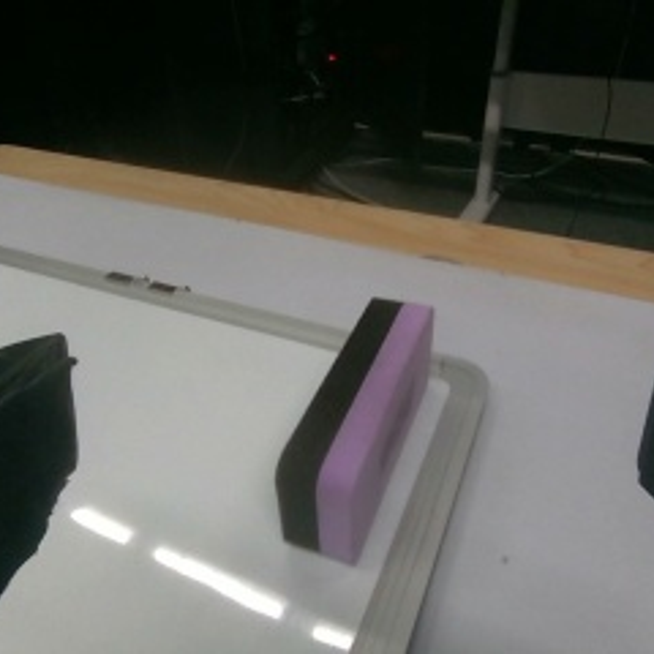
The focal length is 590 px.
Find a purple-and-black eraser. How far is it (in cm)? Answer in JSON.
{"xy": [341, 448], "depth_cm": 20.3}
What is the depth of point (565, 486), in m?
0.251
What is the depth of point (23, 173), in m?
0.607
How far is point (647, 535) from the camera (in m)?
0.231
